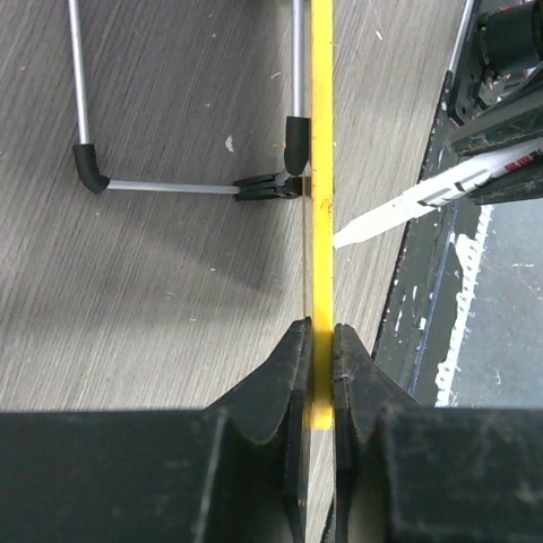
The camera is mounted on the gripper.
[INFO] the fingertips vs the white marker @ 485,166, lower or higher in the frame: Lower
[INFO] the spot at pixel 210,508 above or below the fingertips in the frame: Below
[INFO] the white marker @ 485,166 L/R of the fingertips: Right
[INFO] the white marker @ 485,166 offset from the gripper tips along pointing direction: 0.044m
